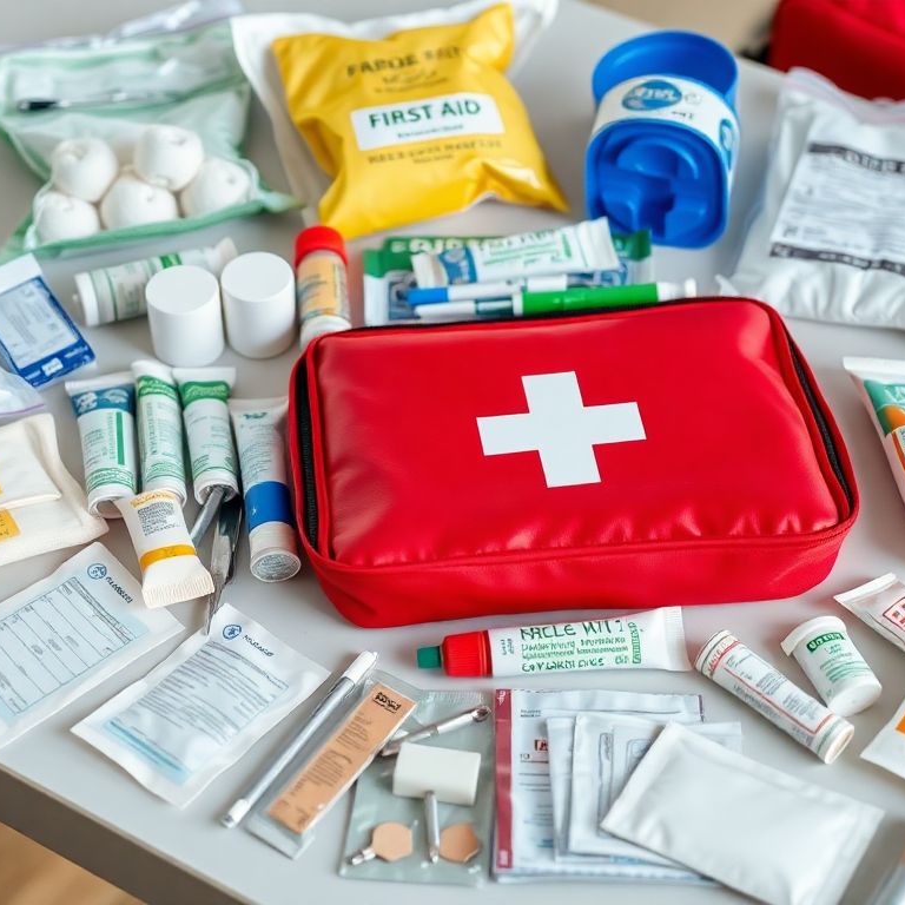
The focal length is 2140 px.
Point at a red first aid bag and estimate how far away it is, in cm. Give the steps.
Position in the image: (566, 462)
Edge pixels: (295, 471), (846, 457)
Size in the image = sqrt((846 - 295)**2 + (471 - 457)**2) = 551 px
Physical size ~ 21.2 cm
Distance = focal length * physical size / size in the image = 2140 * 21.2 / 551 = 82.3 cm
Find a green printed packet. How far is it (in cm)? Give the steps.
Position in the image: (400, 275)
Edge pixels: (362, 278), (649, 256)
Size in the image = sqrt((649 - 362)**2 + (278 - 256)**2) = 288 px
Physical size ~ 12.7 cm
Distance = focal length * physical size / size in the image = 2140 * 12.7 / 288 = 94.4 cm
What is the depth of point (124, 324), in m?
0.930
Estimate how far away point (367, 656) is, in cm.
81.0
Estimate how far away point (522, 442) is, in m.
0.826
